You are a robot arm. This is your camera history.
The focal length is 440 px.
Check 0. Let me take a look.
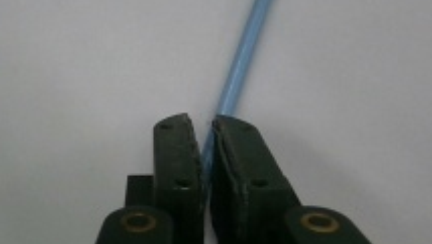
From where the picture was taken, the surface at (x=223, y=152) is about 8.7 cm away.
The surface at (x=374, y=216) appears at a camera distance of 11.0 cm.
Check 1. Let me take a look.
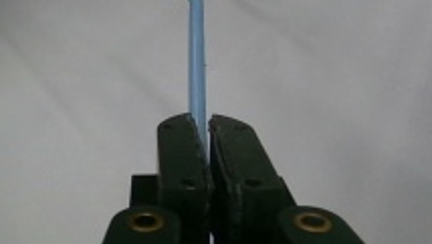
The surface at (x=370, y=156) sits 17.0 cm from the camera.
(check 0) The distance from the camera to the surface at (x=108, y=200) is 11.0 cm.
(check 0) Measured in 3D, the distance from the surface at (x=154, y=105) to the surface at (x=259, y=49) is 3.3 cm.
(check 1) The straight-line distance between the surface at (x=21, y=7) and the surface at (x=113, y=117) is 9.7 cm.
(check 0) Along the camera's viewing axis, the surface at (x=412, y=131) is 11.7 cm out.
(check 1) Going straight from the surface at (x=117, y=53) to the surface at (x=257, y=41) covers 6.6 cm.
